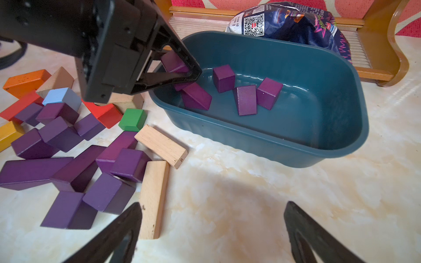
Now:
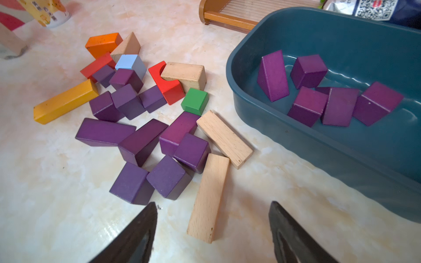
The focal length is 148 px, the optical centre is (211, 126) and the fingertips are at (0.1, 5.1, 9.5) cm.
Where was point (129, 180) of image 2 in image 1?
[64, 207]
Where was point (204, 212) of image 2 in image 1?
[145, 213]
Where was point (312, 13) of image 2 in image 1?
[215, 35]
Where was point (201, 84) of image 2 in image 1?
[137, 103]
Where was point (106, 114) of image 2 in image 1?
[34, 152]
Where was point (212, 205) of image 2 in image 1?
[152, 205]
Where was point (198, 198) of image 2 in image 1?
[140, 203]
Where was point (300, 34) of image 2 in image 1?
[212, 50]
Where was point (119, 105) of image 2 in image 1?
[49, 139]
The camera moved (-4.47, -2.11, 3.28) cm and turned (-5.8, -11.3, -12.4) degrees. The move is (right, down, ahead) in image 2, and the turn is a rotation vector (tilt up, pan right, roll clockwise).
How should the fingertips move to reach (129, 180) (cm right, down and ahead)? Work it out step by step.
In image 1: (64, 207)
Lens distortion: small
Corrected for the turn = (64, 207) rotated by (5.8, 11.3, 12.4) degrees = (107, 154)
Shift in y = 154 - 180 = -26 px
Pixels from centre = 154 - 126 = 28 px
Depth = (focal length * move down - pixels from centre * move ahead) / shift = (148 * (-2.11) - 28 * 3.28) / (-26) = (-312.28 - 91.84) / (-26) = -404.12 / (-26) = 15.5 cm
Right of the camera: about -8.6 cm
Down from the camera: about 5.3 cm
From the fingertips = (right, down, depth) - fingertips = (-8.6, 5.3, 15.5) - (0.1, 5.1, 9.5) = (-8.7, 0.2, 6.0) cm
Would the fingertips close on that exact spot? no
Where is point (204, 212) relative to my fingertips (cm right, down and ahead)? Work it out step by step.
In image 1: (145, 213)
Lens distortion: small
Corrected for the turn = (145, 213) rotated by (5.8, 11.3, 12.4) degrees = (166, 178)
Shift in x = 166 - 204 = -38 px
Pixels from centre = 166 - 211 = -45 px
Depth = (focal length * move right - pixels from centre * move ahead) / shift = (148 * (-4.47) - (-45) * 3.28) / (-38) = (-661.56 - (-147.6)) / (-38) = -513.96 / (-38) = 13.5 cm
Right of the camera: about -0.6 cm
Down from the camera: about 7.3 cm
From the fingertips = (right, down, depth) - fingertips = (-0.6, 7.3, 13.5) - (0.1, 5.1, 9.5) = (-0.7, 2.2, 4.0) cm
Would the fingertips close on that exact spot? no
